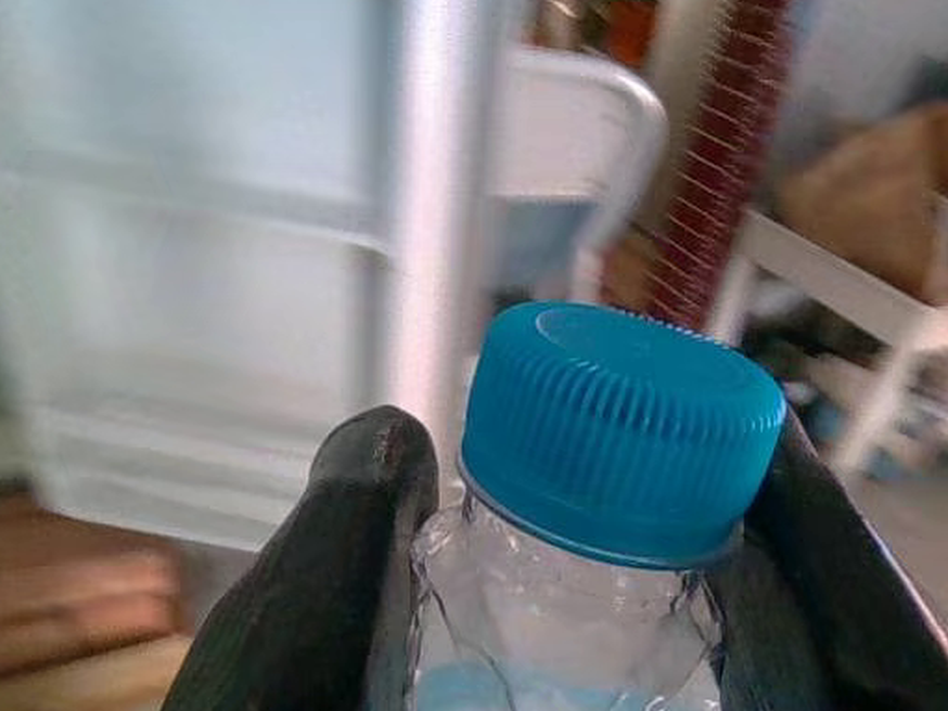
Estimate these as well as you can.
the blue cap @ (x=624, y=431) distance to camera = 6 cm
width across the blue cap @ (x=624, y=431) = 3 cm
